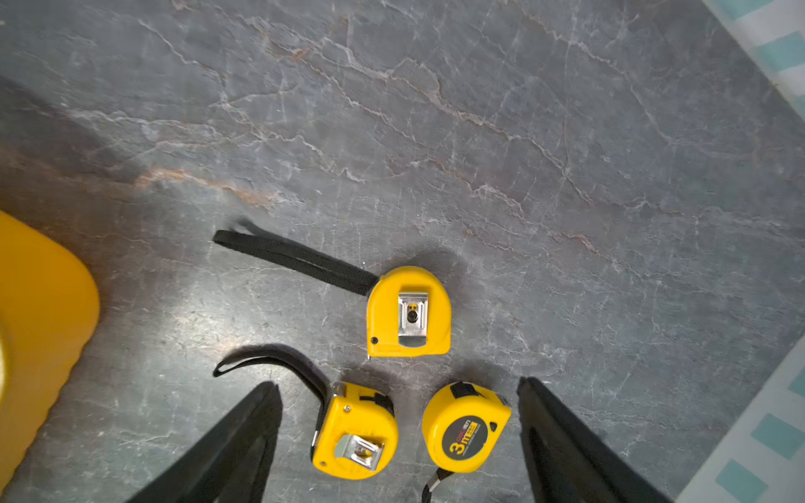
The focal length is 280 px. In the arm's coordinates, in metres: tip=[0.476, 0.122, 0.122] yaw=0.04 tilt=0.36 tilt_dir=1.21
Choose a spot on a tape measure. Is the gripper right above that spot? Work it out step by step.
Tape measure: pixel (468, 414)
Going straight down, the gripper lands at: (378, 309)
Gap right in the picture: about 0.064 m
Gap up in the picture: about -0.077 m
Picture right, in the arm's axes = (cos(yaw), sin(yaw)) = (cos(0.04), sin(0.04)) = (0.999, 0.040)
Picture up, in the arm's axes = (-sin(yaw), cos(yaw)) = (-0.040, 0.999)
Move = gap right * picture right + gap up * picture up = 0.064 * (0.999, 0.040) + (-0.077) * (-0.040, 0.999) = (0.067, -0.074) m
Target = tip + move = (0.476, 0.122) + (0.067, -0.074) = (0.543, 0.048) m
Length of the move = sqrt(0.067^2 + (-0.074)^2) = 0.100 m
Lined up (within 0.02 m)? 0.100 >= 0.02, so no
